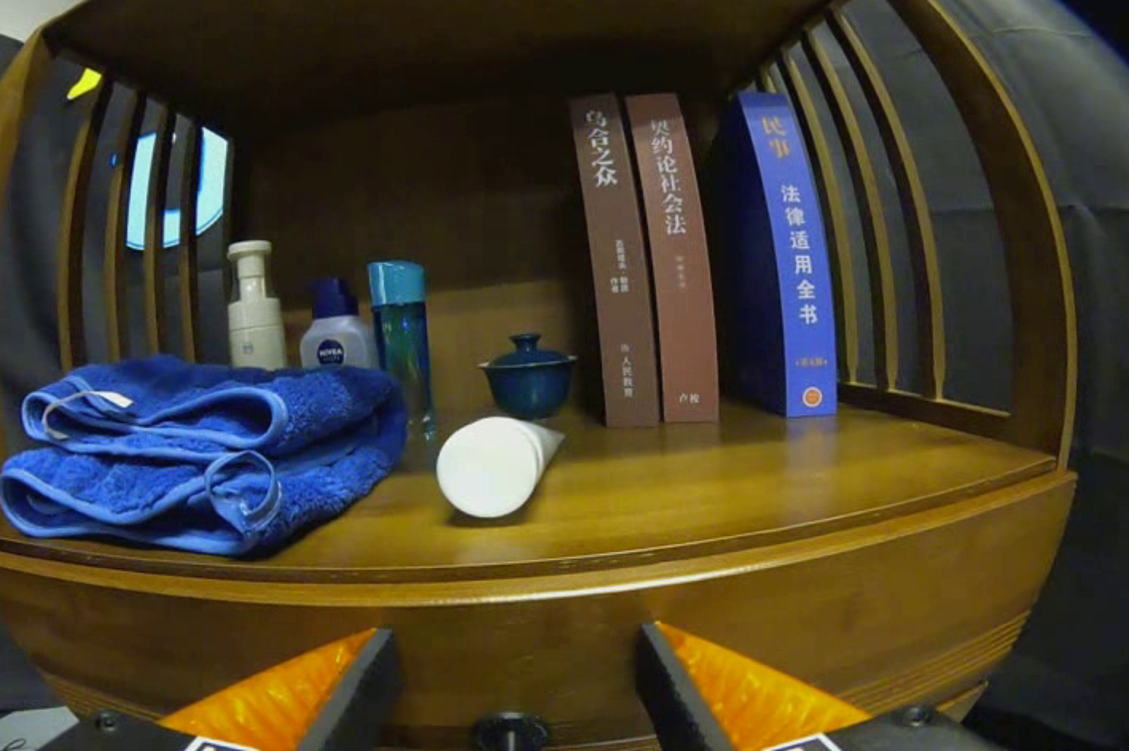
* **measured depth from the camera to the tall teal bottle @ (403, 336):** 35 centimeters
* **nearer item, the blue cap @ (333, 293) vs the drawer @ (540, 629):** the drawer
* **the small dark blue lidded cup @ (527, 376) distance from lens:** 37 centimeters
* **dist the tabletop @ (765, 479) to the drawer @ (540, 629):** 12 centimeters
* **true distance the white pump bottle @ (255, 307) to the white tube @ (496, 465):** 28 centimeters
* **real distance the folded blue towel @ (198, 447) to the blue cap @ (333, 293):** 24 centimeters
